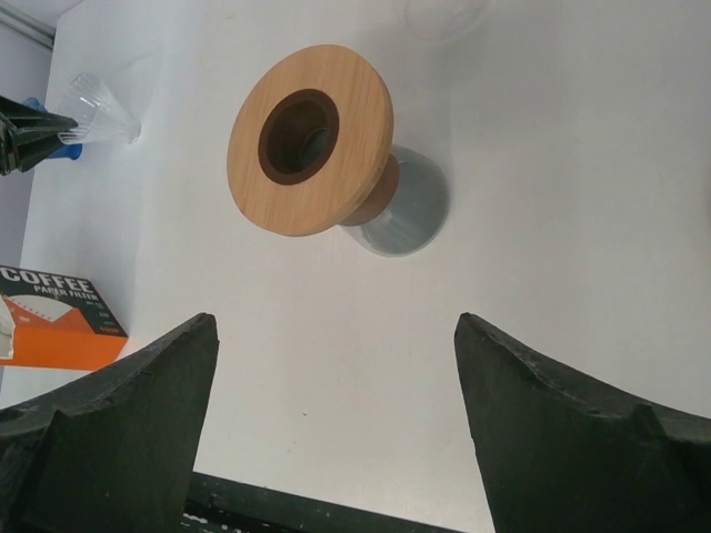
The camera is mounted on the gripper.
Q1. What's the distance from my viewpoint to the surface at x=68, y=159 (centimetres)? Roughly is fine. Don't use digits.
A1. seventy-three centimetres

Q2. From where the camera sits, does the surface at x=41, y=392 lie nearer than the surface at x=260, y=317? (yes/no)
A2. no

Q3. What's the camera depth reading for the surface at x=3, y=423 (centimetres)? Roughly is fine. Don't use digits.
A3. seven centimetres

